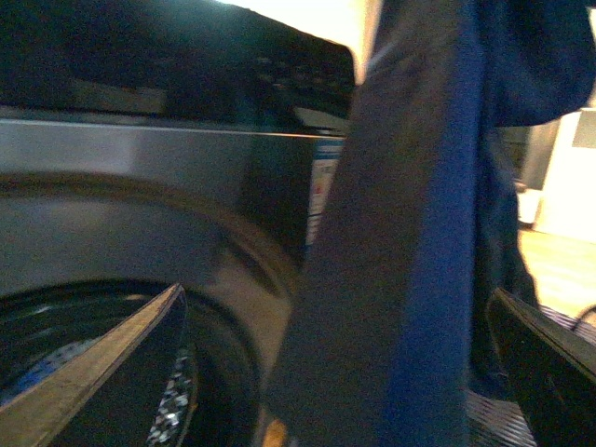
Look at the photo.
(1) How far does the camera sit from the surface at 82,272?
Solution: Roughly 25.7 cm.
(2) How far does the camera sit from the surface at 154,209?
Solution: Roughly 25.6 cm.
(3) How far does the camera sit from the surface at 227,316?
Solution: Roughly 34.4 cm.
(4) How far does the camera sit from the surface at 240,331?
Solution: Roughly 35.9 cm.
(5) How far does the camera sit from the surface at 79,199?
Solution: Roughly 23.1 cm.
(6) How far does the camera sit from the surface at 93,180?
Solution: Roughly 22.7 cm.
